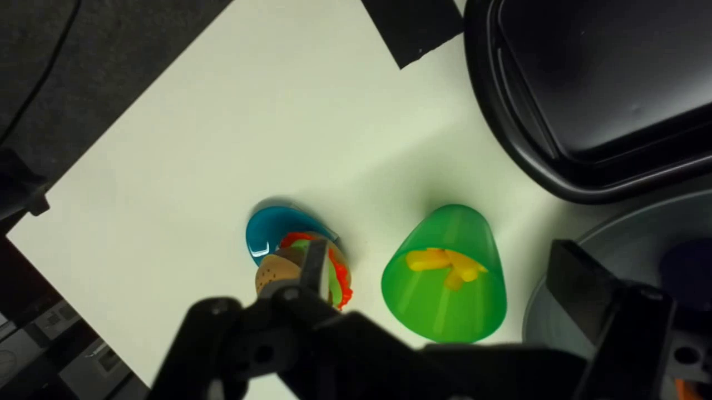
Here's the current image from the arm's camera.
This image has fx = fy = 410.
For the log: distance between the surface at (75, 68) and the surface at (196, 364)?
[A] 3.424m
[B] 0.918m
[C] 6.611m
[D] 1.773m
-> D
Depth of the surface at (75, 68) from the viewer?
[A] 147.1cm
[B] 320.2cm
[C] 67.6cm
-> A
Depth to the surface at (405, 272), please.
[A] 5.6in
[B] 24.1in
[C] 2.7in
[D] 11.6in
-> D
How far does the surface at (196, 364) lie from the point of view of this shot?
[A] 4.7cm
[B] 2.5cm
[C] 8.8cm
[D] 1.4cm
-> C
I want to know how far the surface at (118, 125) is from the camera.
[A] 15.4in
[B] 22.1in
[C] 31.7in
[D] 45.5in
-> A
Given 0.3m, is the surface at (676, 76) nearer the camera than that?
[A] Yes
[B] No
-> A
